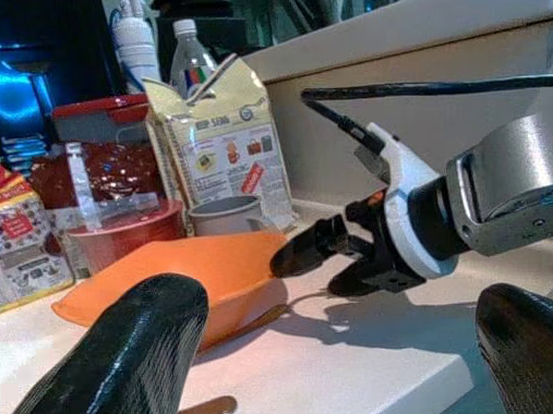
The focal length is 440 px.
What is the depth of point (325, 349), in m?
0.328
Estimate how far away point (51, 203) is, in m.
0.538
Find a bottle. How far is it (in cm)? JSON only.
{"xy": [192, 64], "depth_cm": 59.1}
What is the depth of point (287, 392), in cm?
28.6
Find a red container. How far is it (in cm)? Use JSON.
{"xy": [127, 233], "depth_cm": 46.2}
